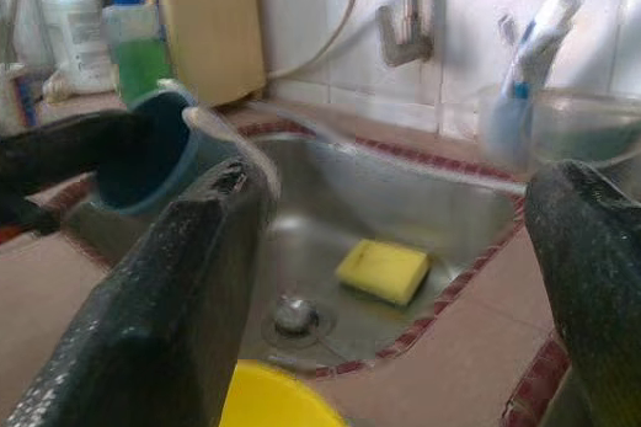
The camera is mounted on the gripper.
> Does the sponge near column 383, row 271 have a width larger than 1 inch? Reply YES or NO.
YES
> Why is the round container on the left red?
It's blue, not red.
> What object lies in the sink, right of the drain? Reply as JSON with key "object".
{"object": "sponge"}
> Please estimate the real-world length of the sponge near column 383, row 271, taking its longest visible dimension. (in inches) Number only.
4.0
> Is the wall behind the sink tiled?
Yes, with white tiles.
